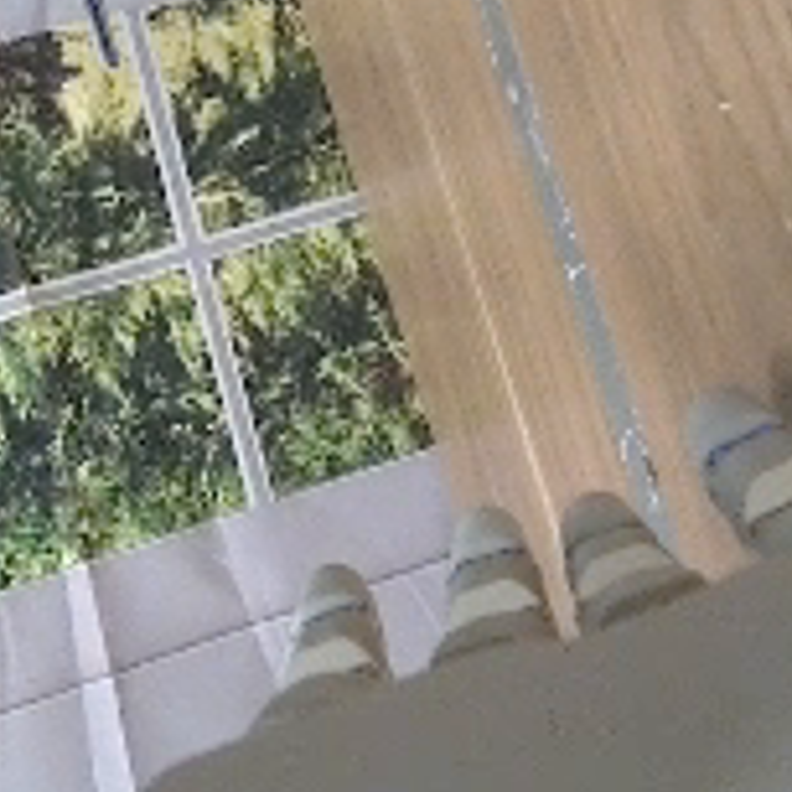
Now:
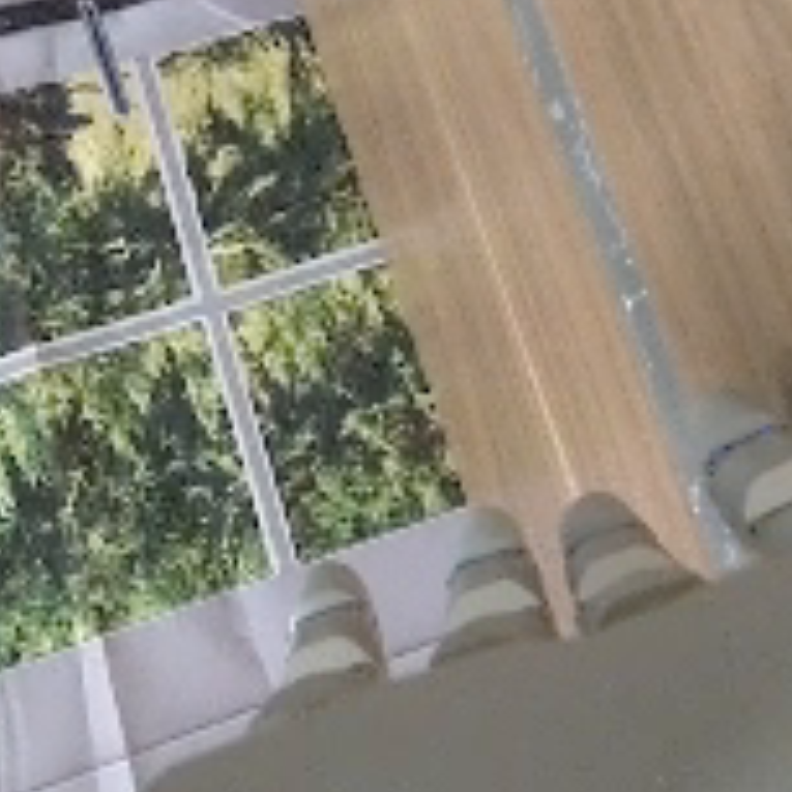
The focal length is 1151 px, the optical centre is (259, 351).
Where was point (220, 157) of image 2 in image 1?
[205, 110]
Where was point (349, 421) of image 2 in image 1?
[324, 365]
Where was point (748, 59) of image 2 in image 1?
[667, 70]
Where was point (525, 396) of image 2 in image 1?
[485, 348]
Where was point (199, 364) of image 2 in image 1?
[182, 308]
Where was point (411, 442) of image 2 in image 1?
[383, 386]
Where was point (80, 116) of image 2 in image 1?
[70, 66]
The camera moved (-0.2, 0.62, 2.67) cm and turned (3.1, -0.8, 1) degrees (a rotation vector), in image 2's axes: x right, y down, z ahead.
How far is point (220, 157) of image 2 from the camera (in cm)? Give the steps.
Match in image 1: (205, 110)
Lens distortion: small, but non-square pixels can throw off triangulation
Estimated depth ~ 53.8 cm
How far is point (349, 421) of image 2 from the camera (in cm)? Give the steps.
Match in image 1: (324, 365)
Lens distortion: small
Corrected for the turn = (324, 365) rotated by (-3.1, 0.8, -1) degrees = (341, 426)
Disparity in x = 341 - 349 = -8 px, too small to triangulate
Estimated depth ~ 52.1 cm
